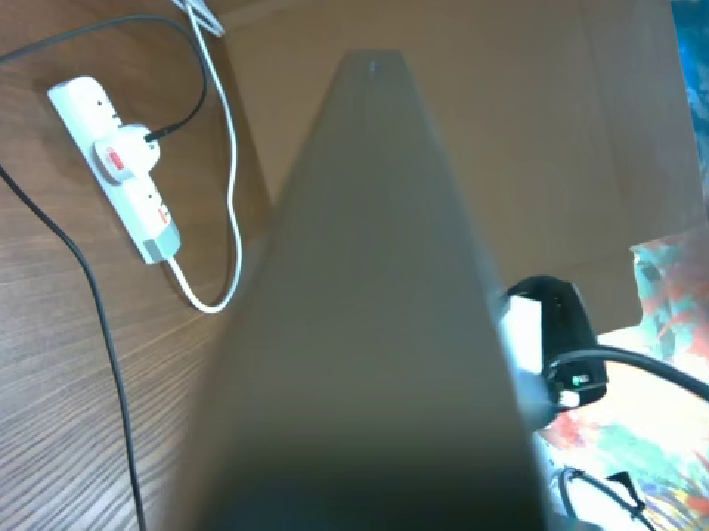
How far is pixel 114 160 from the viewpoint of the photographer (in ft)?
1.586

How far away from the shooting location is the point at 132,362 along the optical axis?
0.502m

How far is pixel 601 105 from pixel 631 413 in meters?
2.092

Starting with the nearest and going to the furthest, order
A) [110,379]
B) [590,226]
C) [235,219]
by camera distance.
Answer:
1. [110,379]
2. [235,219]
3. [590,226]

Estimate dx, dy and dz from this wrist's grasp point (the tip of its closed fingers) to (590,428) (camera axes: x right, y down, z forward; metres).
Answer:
(1.221, 0.813, 2.315)

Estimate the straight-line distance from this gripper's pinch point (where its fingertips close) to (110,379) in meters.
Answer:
0.450

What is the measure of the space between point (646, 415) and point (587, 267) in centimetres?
194.6

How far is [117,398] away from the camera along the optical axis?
1.547 feet

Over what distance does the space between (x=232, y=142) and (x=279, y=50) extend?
220mm

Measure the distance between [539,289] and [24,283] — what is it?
40.3 cm

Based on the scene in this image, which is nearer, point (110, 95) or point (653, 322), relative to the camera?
point (110, 95)

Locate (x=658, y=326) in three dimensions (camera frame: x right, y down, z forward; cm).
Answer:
(149.7, 30.2, 227.1)

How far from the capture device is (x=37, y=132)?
1.496 ft

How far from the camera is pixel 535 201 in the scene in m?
0.871

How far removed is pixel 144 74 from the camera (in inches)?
25.34

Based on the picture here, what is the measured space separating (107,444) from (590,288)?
2.667ft

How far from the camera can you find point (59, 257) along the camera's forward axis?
1.464ft

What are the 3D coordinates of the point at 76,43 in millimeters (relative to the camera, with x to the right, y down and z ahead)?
(-302, -242, 531)

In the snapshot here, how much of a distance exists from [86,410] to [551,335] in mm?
404

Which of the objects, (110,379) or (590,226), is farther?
(590,226)

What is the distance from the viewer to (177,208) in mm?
651

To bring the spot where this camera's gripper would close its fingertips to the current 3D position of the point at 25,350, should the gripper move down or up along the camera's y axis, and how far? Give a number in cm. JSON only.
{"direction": "down", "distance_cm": 3.4}

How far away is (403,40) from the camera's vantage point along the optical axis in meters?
0.866

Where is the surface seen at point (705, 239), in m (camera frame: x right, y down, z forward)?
(1.652, -0.122, 2.153)

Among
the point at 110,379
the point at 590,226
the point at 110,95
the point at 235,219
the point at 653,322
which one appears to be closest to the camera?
the point at 110,379

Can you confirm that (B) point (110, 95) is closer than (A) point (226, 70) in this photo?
Yes

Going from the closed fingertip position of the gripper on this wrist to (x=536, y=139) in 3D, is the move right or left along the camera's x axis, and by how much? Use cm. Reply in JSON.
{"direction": "right", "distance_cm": 32.8}
